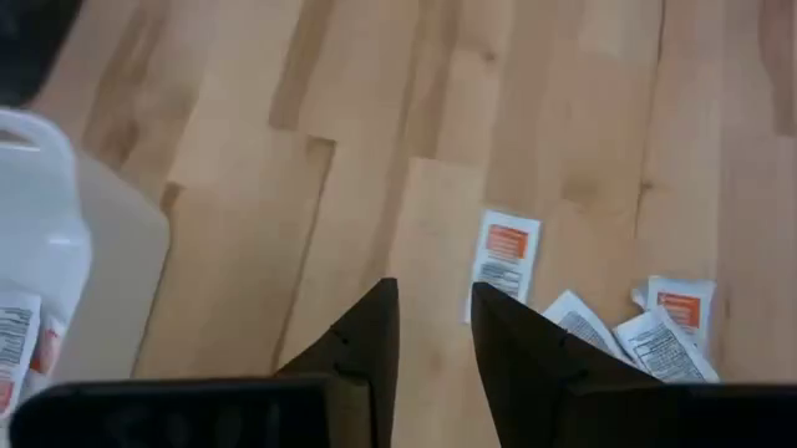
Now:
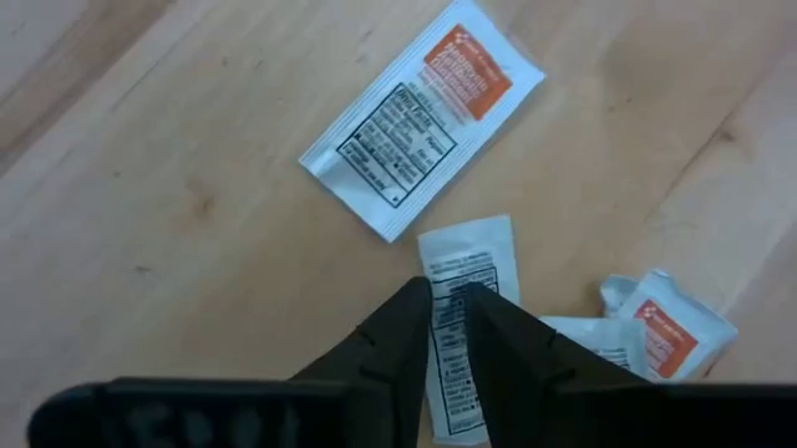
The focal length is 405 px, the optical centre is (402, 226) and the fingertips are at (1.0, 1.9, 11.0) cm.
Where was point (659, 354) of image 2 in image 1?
[683, 315]
